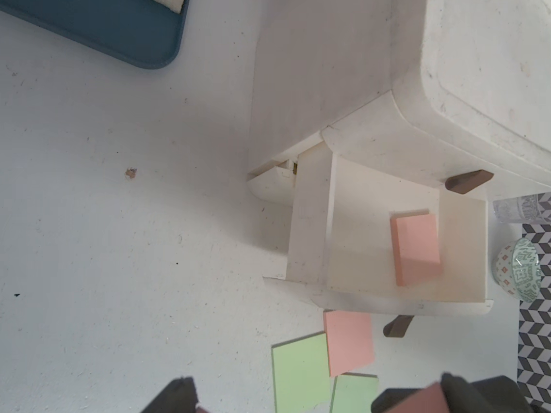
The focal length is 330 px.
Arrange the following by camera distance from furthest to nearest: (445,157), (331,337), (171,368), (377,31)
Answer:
(331,337), (171,368), (445,157), (377,31)

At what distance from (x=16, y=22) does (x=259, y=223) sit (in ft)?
0.967

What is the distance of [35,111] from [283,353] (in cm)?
34.8

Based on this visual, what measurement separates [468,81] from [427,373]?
45.8 centimetres

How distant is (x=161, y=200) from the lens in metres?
0.356

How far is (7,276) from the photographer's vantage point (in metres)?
0.294

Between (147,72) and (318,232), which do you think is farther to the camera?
(147,72)

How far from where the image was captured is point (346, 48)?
0.807 ft

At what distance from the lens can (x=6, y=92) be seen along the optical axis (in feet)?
1.010

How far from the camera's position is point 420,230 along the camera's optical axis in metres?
0.415

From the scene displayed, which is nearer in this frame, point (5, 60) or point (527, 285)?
point (5, 60)

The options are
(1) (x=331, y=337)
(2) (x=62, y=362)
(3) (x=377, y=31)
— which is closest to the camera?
(3) (x=377, y=31)

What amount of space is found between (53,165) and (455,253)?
45.6 cm

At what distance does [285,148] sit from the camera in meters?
0.314

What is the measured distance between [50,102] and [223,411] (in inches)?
13.28

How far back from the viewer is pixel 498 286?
2.163 ft

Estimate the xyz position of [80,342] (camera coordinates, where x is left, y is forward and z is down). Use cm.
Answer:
(17.3, 31.1, 11.5)

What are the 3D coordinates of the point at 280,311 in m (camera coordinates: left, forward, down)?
(-0.009, 0.406, 0.122)

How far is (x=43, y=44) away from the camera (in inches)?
12.78

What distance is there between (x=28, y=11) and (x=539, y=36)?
0.500 meters

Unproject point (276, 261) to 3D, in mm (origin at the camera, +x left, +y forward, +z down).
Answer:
(-5, 412, 66)

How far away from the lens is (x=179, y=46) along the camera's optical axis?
38.4 cm

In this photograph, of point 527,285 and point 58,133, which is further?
point 527,285
